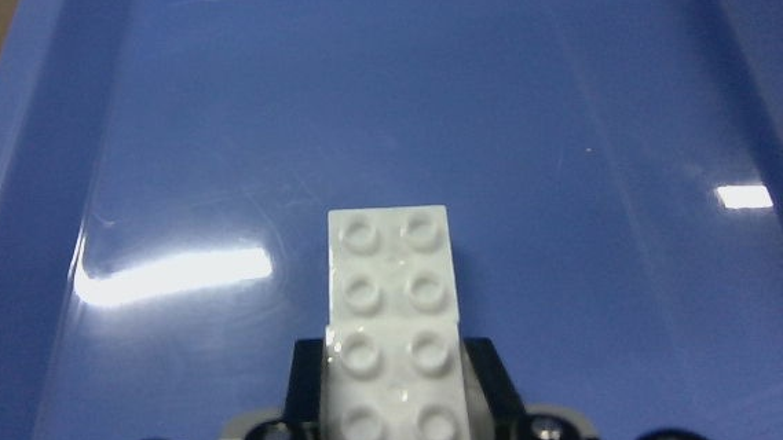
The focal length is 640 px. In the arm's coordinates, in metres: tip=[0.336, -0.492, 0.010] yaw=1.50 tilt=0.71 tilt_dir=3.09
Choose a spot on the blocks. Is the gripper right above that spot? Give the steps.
Blocks: pixel (397, 300)
Going straight down, the gripper lands at: (392, 378)
Error right in the image ≈ 0.002 m
Error up in the image ≈ 0.016 m
Image right, in the arm's axes = (cos(yaw), sin(yaw)) = (cos(1.50), sin(1.50)) = (0.071, 0.997)
Image up, in the arm's axes = (-sin(yaw), cos(yaw)) = (-0.997, 0.071)
Move = error right × image right + error up × image up = 0.002 × (0.071, 0.997) + 0.016 × (-0.997, 0.071) = (-0.016, 0.003) m
Target = tip + move = (0.336, -0.492) + (-0.016, 0.003) = (0.320, -0.489) m
Distance to move = √((-0.016)² + 0.003²) = 0.016 m
Lined up (within 0.02 m)? 0.016 < 0.02, so yes
